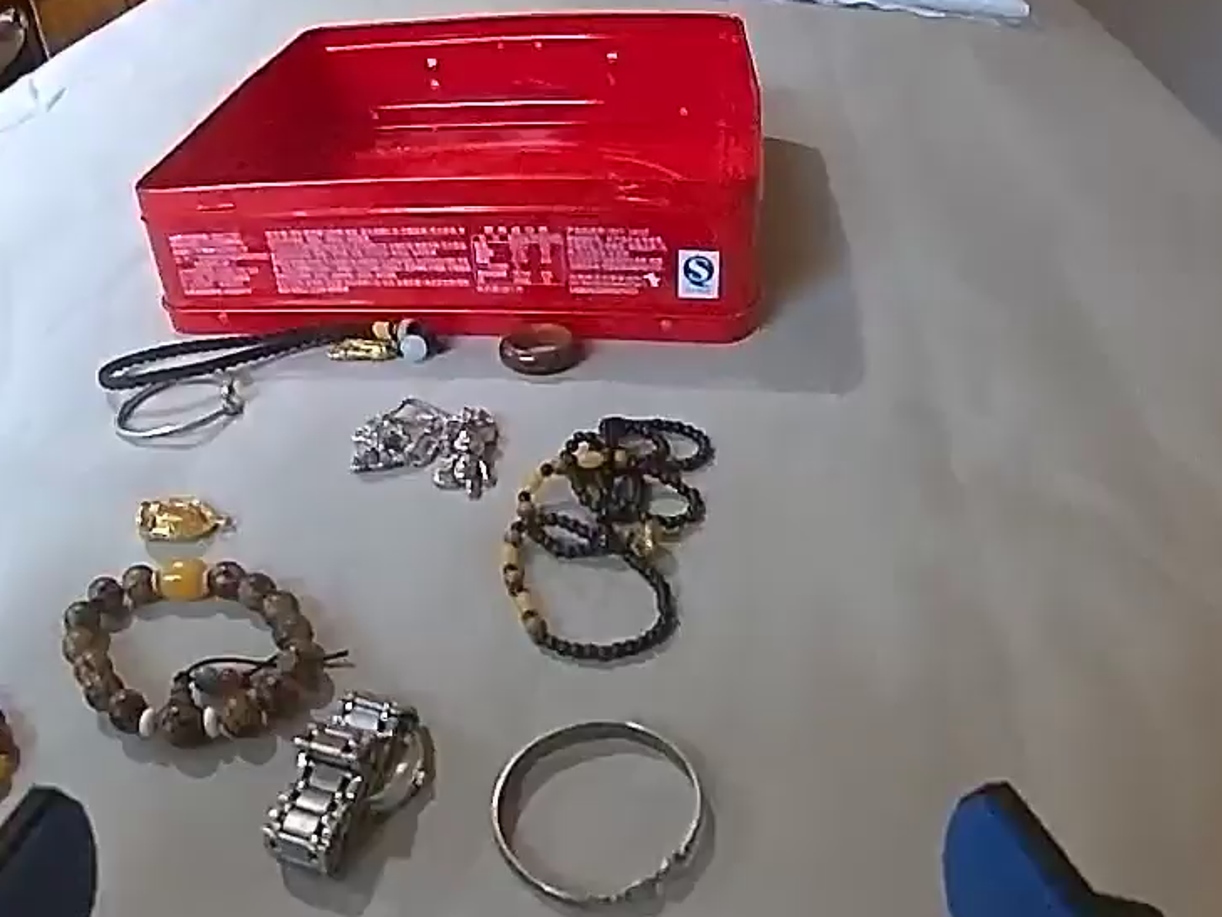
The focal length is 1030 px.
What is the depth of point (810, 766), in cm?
24.0
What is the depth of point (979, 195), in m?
0.47
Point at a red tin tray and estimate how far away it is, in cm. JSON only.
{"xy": [616, 129], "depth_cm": 54.1}
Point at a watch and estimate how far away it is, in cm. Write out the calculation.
Pixel: (372, 743)
Edge pixels: (298, 737), (382, 821)
Apparent size = sqrt((382 - 298)^2 + (821 - 737)^2) = 119 px
True size ≈ 2.9 cm
Depth = focal length * true size / apparent size = 1030 * 2.9 / 119 = 25.1 cm
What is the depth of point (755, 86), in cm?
40.8
